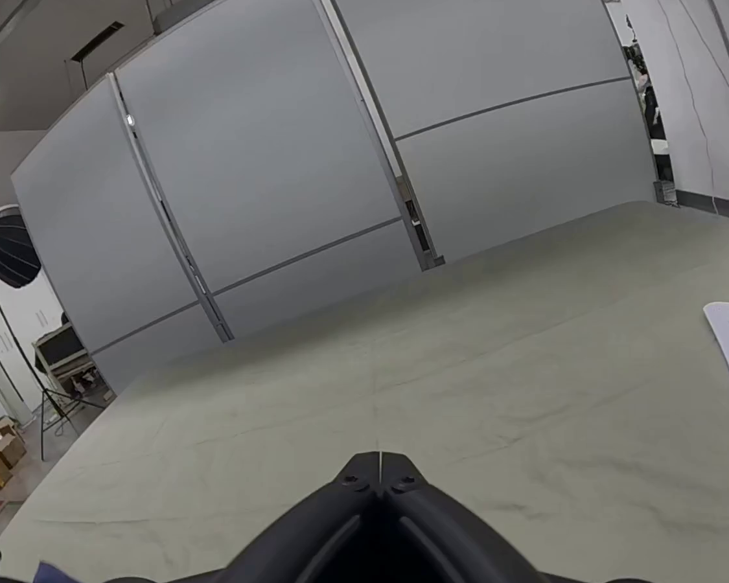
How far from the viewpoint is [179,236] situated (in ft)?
5.100

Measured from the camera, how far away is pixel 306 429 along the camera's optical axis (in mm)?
601

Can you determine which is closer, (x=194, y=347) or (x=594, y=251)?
(x=594, y=251)

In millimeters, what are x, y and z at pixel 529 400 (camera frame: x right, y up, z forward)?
(226, -149, 460)

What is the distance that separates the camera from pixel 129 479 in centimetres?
62.4

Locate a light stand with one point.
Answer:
[8, 253]

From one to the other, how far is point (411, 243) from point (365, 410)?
1026 mm

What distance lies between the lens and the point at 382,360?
72.1cm

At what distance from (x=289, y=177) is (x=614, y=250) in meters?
1.205

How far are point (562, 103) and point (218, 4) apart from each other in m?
1.534

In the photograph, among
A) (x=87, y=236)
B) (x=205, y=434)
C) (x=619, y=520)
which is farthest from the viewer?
(x=87, y=236)

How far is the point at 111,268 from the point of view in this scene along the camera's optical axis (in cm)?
160.9

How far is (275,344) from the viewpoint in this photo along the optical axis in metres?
1.052

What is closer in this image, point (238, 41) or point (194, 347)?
point (238, 41)

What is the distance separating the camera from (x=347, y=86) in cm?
132.4

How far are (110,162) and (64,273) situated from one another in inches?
27.96

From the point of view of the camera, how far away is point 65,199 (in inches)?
58.93

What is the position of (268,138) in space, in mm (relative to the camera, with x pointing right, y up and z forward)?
(-395, 629, 1405)
